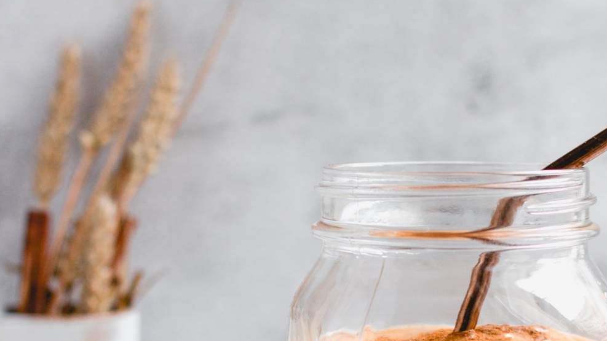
**Question:** Tell me how far into the scene the copper metal straw sits, measured from the camera. [centimetres]
**Answer:** 58.5

**Question:** Check whether the width of the dried wheat stalk at column 106, row 122 is under 3 centimeters.
**Answer:** Yep.

**Question:** How wide is the cinnamon stick at column 35, row 262, for grasping purposes, in centimetres?
**Answer:** 1.1

